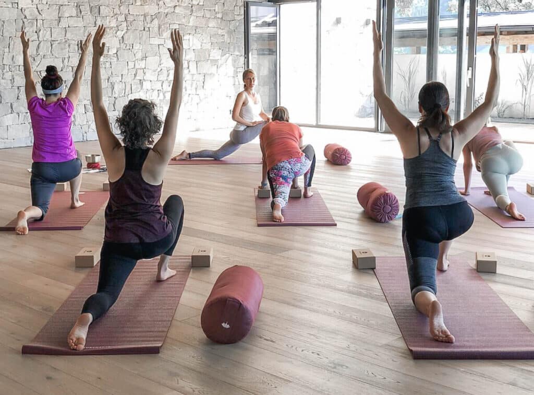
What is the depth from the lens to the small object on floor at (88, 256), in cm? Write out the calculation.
Edge pixels: (74, 257), (99, 257)
True size across the view ≈ 13.7 cm
Apparent size = 99 − 74 = 25 px
Focal length ≈ 620 px
Distance = focal length × true size ÷ apparent size = 620 × 13.7 ÷ 25 = 339.8 cm
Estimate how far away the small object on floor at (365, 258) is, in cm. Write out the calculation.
Edge pixels: (352, 259), (376, 259)
True size across the view ≈ 12.6 cm
Apparent size = 376 − 352 = 24 px
Distance = focal length × true size ÷ apparent size = 620 × 12.6 ÷ 24 = 325.5 cm
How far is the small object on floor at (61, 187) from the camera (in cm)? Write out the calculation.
Edge pixels: (54, 188), (68, 186)
True size across the view ≈ 12.0 cm
Apparent size = √((68 − 54)² + (188 − 186)²) = 14 px
Distance = focal length × true size ÷ apparent size = 620 × 12.0 ÷ 14 = 531.4 cm
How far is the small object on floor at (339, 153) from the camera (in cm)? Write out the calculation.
Edge pixels: (323, 154), (351, 154)
True size across the view ≈ 30.9 cm
Apparent size = 351 − 323 = 28 px
Distance = focal length × true size ÷ apparent size = 620 × 30.9 ÷ 28 = 684.2 cm
